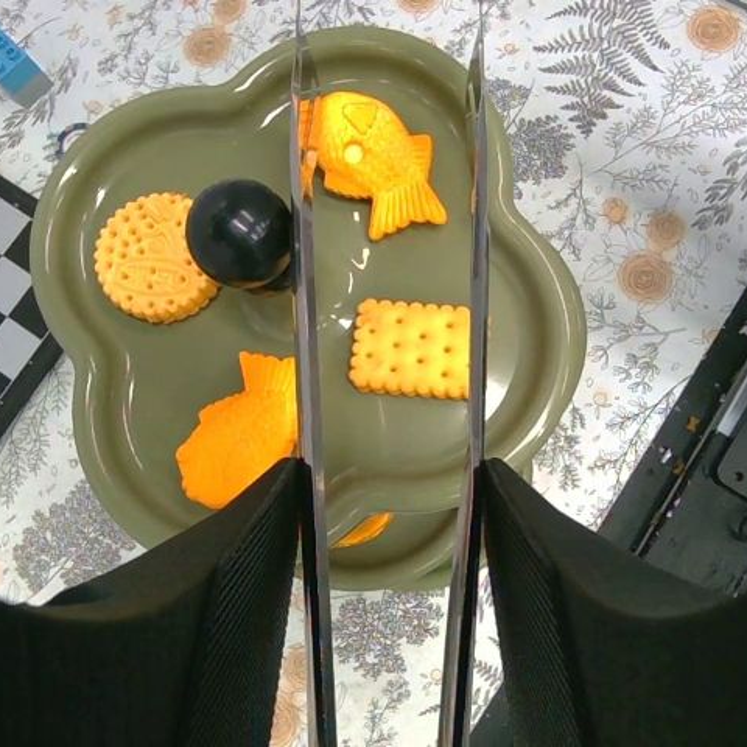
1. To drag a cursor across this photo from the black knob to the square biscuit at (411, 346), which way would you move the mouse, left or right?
right
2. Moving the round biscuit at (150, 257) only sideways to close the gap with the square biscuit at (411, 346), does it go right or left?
right
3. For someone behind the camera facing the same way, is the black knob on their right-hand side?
no
